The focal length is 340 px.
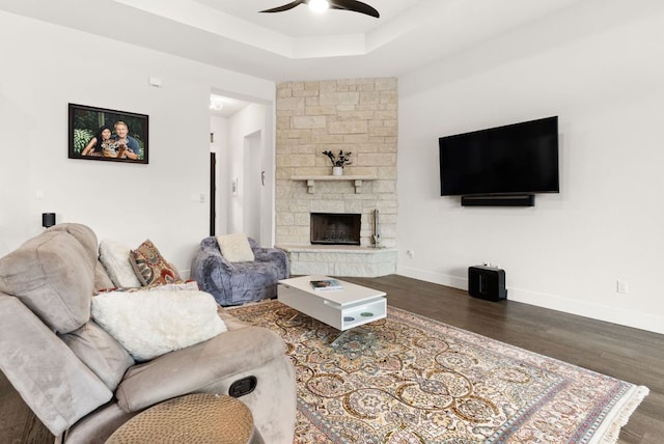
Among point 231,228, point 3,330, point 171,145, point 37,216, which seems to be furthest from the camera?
point 231,228

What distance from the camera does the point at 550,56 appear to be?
11.5 feet

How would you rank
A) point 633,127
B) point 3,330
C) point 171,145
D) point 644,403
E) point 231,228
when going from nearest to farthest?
point 3,330 → point 644,403 → point 633,127 → point 171,145 → point 231,228

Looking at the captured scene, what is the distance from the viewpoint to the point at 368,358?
2359mm

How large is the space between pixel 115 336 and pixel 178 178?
144 inches

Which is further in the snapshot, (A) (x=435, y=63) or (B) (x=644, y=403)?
(A) (x=435, y=63)

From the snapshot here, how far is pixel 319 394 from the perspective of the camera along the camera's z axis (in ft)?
6.25

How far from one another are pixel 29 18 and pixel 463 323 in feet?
17.5

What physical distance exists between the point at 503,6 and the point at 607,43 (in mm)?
995

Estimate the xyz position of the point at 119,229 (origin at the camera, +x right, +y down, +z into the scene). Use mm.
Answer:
(-2560, 94, 4070)

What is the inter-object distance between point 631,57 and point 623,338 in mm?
2435

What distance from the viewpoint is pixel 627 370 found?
7.27ft

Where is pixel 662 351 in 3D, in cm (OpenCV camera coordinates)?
(245, 96, 251)

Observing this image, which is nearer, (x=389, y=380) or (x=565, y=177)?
(x=389, y=380)

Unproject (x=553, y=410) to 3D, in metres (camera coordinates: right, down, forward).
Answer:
(1.17, 0.99, 1.78)

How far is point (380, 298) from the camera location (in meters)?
2.79

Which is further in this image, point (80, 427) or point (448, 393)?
point (448, 393)

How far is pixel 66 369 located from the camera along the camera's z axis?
3.34 ft

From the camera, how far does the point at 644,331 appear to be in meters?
2.89

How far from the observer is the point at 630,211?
3.02 metres

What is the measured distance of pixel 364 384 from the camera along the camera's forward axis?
6.61 feet

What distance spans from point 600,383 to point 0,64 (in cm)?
571

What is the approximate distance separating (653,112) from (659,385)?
2240 millimetres
